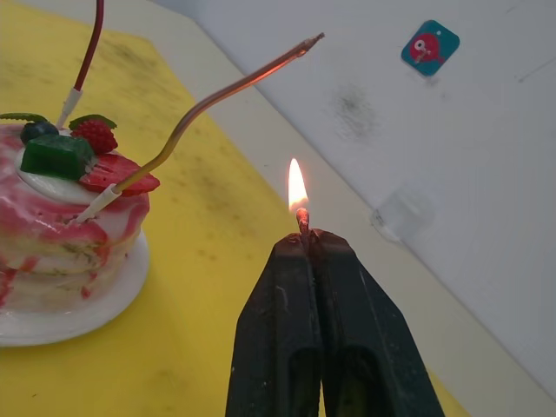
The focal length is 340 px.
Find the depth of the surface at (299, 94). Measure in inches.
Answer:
27.4 in.
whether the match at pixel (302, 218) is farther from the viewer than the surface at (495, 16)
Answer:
No.
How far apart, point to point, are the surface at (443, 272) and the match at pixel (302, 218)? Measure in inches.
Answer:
21.8 in.
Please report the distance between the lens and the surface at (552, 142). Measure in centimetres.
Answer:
48.7 cm.
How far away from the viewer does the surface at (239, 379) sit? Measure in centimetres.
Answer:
5.7 cm.
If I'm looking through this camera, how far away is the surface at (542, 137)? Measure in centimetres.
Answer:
49.3 cm.
